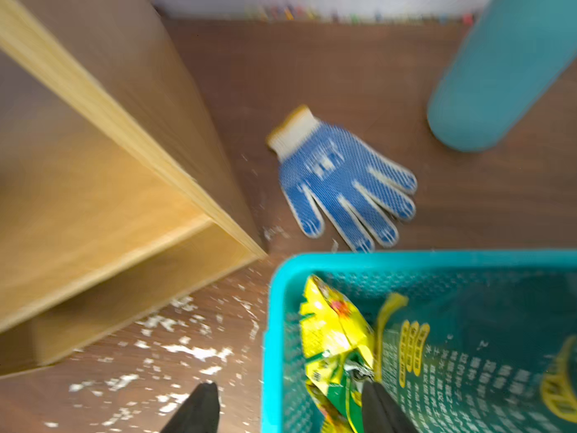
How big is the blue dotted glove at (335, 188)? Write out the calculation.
Real size ≈ 19.8 cm
Edges: (268, 145), (395, 227)
Size in pixels = √((395 − 268)² + (227 − 145)²) = 151 px
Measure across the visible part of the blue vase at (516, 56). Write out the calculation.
Real size ≈ 8.7 cm
Edges: (478, 22), (549, 86)
Size in pixels = √((549 − 478)² + (86 − 22)²) = 96 px
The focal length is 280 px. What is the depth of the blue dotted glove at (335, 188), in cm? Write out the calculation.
Distance from the camera = focal length × real size ÷ size in pixels = 280 × 19.8 ÷ 151 = 36.7 cm
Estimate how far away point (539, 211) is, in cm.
33.6
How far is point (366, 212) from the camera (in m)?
0.356
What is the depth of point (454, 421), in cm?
13.9
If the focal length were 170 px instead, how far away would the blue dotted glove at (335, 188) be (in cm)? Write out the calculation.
Distance from the camera = focal length × real size ÷ size in pixels = 170 × 19.8 ÷ 151 = 22.3 cm
